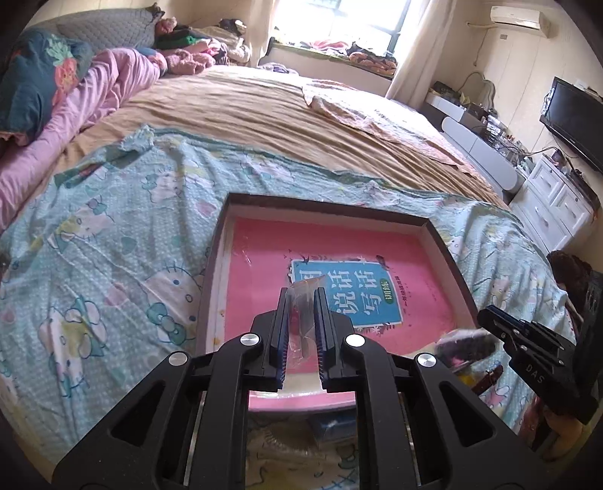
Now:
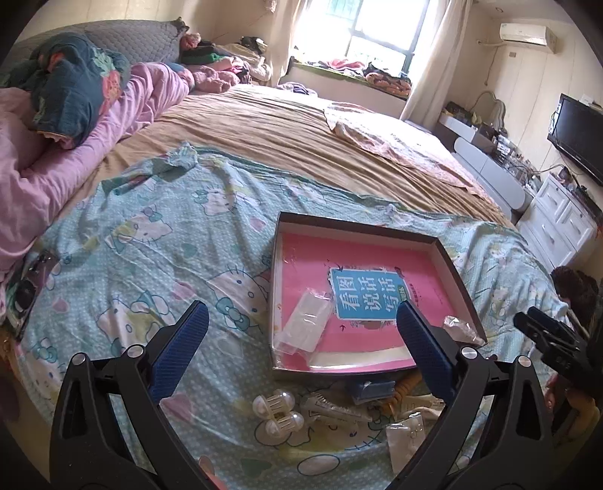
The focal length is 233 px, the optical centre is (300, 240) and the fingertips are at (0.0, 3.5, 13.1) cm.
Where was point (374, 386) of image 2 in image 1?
[340, 426]
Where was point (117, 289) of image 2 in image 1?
[55, 295]
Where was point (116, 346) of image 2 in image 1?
[52, 360]
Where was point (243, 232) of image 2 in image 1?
[187, 220]
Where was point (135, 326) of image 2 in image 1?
[68, 338]
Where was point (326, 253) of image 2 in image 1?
[289, 241]
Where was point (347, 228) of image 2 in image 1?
[317, 210]
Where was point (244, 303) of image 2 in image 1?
[180, 309]
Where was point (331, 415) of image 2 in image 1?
[284, 459]
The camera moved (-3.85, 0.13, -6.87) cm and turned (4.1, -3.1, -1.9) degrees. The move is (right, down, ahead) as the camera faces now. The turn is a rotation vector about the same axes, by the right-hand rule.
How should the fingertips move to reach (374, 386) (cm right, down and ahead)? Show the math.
In image 1: (340, 426)
Lens distortion: too large to triangulate
Depth by eye ≈ 18.1 cm
Right of the camera ≈ 7.0 cm
Down from the camera ≈ 13.9 cm
Offset = (right, down, depth) − fingertips = (7.0, 13.9, 18.1) − (0.0, 3.5, 13.1) = (7.0, 10.4, 5.0) cm
Would the fingertips close on that exact spot? no
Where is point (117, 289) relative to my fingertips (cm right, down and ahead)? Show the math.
In image 1: (55, 295)
Lens distortion: too large to triangulate
Depth by eye ≈ 21.8 cm
Right of the camera ≈ -22.8 cm
Down from the camera ≈ 6.1 cm
Offset = (right, down, depth) − fingertips = (-22.8, 6.1, 21.8) − (0.0, 3.5, 13.1) = (-22.8, 2.6, 8.7) cm
Would the fingertips close on that exact spot? no
